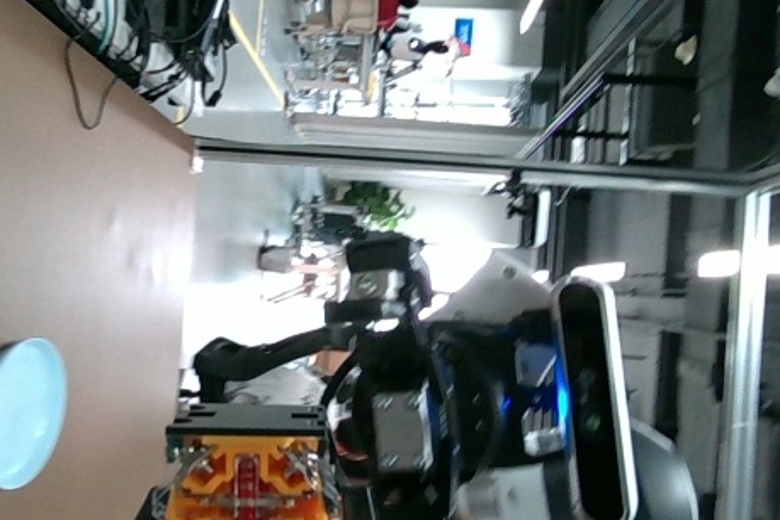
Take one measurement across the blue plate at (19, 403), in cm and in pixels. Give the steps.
Physical size ~ 18.2 cm
Edge pixels: (2, 488), (32, 338)
Size in the image = sqrt((32 - 2)**2 + (488 - 338)**2) = 153 px
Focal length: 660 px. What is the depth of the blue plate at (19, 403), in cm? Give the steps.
Depth = focal length * physical size / size in the image = 660 * 18.2 / 153 = 78.5 cm
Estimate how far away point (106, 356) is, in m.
1.083
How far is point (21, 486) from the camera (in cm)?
84.8
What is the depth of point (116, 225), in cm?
108.3
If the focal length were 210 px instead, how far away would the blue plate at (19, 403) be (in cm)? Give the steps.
Depth = focal length * physical size / size in the image = 210 * 18.2 / 153 = 25.0 cm
